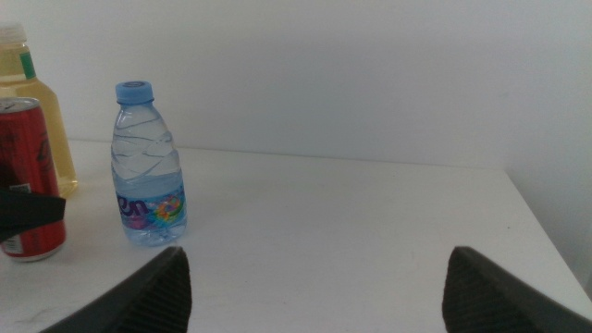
Before approaching the round blue cap, how far must I move horizontally and vertically to be lined up in cm? Reply in plain English. Answer: Roughly 15.5 cm to the left and 0.7 cm up.
Along the direction of approach, how far does the can lie ahead of the tips in cm? Reply in plain English. Answer: 25.5 cm along the approach axis.
The bottle at pixel (x=146, y=172) — how far ahead of the fingertips along the approach axis in cm? Reply in plain English. Answer: That'd be 27.4 cm.
Is the can on the left or right of the gripper as seen in the photo? Reply in plain English. Answer: Left.
tcp to the round blue cap along the approach axis, how far
(Unit: cm) Reply in plain English. Answer: 27.9 cm in the pointing direction.
